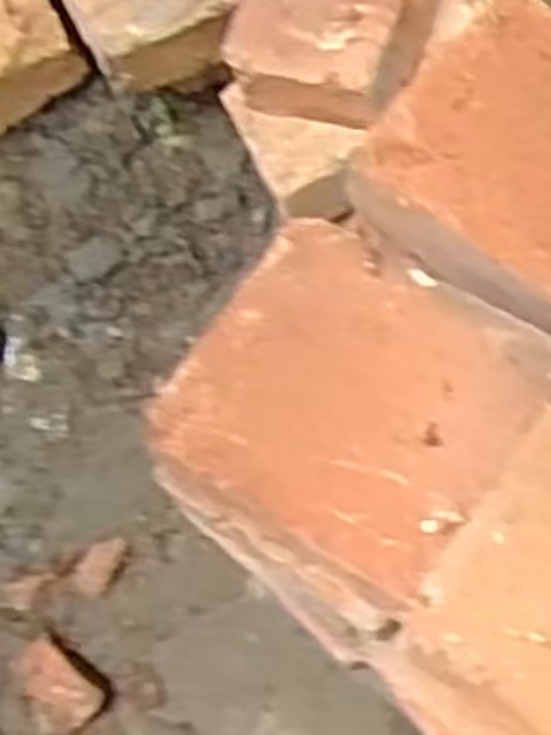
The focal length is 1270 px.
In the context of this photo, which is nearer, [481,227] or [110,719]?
[481,227]

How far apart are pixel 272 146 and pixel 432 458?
0.28 meters

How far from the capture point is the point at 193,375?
0.42 meters

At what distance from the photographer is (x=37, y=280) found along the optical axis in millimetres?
692

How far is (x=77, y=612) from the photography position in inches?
24.94

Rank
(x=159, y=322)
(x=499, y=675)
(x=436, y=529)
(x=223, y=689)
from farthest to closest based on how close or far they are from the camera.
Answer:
(x=159, y=322), (x=223, y=689), (x=436, y=529), (x=499, y=675)

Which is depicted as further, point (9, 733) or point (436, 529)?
point (9, 733)

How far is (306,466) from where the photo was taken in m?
0.40

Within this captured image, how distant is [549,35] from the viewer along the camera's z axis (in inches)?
17.71

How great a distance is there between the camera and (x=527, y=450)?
353 mm

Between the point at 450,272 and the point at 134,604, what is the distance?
278 mm

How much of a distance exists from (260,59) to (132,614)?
27.1 cm

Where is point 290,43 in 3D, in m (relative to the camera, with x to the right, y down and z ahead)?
(0.007, -0.155, 0.601)

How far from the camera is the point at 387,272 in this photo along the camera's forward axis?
0.42m

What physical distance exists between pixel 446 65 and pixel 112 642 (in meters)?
0.33

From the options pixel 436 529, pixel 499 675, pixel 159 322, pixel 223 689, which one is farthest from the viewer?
pixel 159 322

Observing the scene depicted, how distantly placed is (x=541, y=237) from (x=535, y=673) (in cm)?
15.1

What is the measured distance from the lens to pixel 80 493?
656mm

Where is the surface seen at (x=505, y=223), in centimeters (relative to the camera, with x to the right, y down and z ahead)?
(7.7, -4.8, 42.1)

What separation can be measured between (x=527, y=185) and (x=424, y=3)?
0.700ft

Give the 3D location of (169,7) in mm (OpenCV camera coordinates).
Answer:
(-53, -179, 628)

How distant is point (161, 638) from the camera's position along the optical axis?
612 millimetres

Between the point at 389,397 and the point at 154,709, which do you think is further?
the point at 154,709
